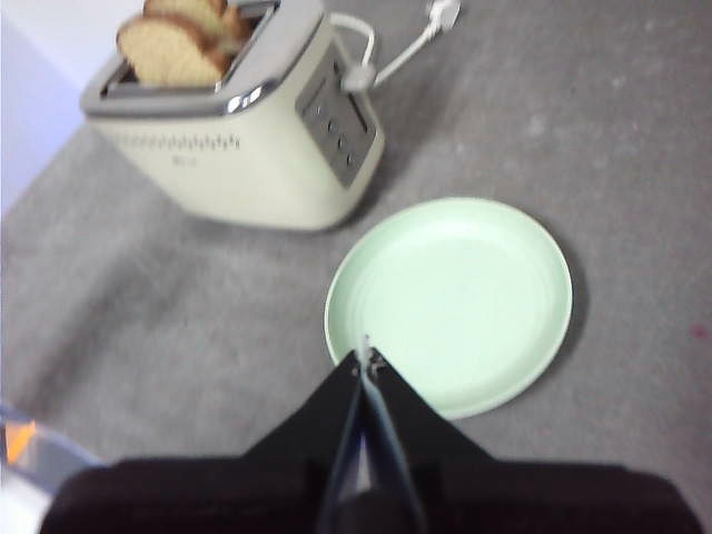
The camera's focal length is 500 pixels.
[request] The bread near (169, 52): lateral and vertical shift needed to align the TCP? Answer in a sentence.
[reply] Shift 159 mm to the left and 86 mm up.
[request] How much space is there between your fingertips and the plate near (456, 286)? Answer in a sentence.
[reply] The fingertips are 296 mm from the plate.
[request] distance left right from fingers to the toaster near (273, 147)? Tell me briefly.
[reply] 73 mm to the left, more or less.
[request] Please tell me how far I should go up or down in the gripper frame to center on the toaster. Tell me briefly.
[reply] 15 mm up.
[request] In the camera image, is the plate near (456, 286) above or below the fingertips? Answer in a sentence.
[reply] The plate near (456, 286) appears above the fingertips in the camera image.
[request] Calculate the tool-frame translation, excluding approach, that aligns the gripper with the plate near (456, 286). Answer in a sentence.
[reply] To center the plate near (456, 286) on the tool axis, the gripper moves 78 mm to the right and 96 mm down.
